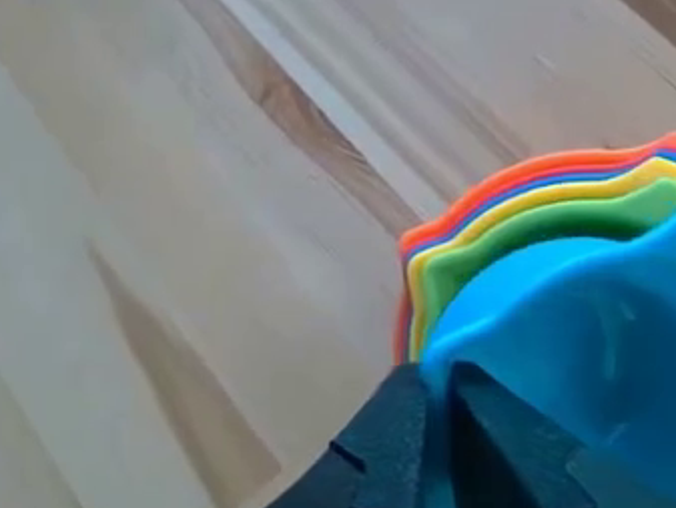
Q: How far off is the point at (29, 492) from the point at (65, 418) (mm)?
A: around 37 millimetres
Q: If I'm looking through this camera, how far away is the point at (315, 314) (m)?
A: around 0.224 metres
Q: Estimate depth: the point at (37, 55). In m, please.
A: around 0.285 metres
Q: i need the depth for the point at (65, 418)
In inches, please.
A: around 10.5 inches
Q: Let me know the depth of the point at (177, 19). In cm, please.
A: around 25.6 centimetres
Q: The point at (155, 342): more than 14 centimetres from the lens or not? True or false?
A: true
